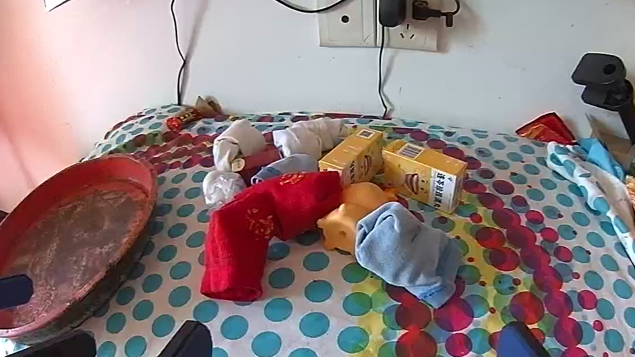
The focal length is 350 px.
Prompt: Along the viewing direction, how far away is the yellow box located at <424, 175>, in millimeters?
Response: Somewhere near 351 millimeters.

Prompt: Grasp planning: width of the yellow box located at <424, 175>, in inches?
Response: Looks like 2.2 inches.

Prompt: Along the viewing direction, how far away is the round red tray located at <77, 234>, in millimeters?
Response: I'd say 363 millimeters.

